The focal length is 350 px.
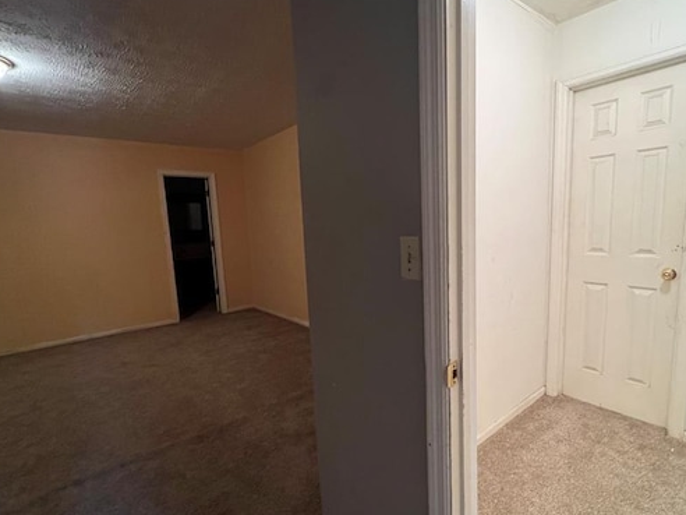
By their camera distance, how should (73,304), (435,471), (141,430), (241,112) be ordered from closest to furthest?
(435,471) < (141,430) < (241,112) < (73,304)

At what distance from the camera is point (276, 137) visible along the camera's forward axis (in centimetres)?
445

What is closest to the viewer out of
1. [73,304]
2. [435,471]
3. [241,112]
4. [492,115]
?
[435,471]

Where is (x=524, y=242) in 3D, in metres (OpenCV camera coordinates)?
(1.09, -0.09, 2.00)

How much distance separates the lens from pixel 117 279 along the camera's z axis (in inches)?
175

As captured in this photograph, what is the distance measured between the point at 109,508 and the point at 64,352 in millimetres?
2922

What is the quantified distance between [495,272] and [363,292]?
3.74ft

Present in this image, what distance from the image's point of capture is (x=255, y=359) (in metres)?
3.33

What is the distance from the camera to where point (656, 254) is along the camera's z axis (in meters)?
1.80

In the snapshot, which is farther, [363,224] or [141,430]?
[141,430]

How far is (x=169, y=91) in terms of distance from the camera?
2894 millimetres

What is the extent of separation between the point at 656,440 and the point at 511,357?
0.83m

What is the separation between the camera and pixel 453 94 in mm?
745

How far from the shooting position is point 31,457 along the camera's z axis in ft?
6.72

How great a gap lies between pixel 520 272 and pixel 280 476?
1725 mm

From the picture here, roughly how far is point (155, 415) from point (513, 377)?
2376 mm

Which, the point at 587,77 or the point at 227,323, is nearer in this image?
the point at 587,77

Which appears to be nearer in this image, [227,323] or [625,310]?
[625,310]

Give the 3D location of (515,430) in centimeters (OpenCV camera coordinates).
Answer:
(101, 101, 192)

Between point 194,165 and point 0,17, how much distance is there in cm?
296

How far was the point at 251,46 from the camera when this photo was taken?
7.31ft

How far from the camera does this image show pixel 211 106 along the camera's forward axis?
3280 mm

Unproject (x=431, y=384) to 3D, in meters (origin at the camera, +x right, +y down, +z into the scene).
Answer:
(0.22, 0.31, 0.83)
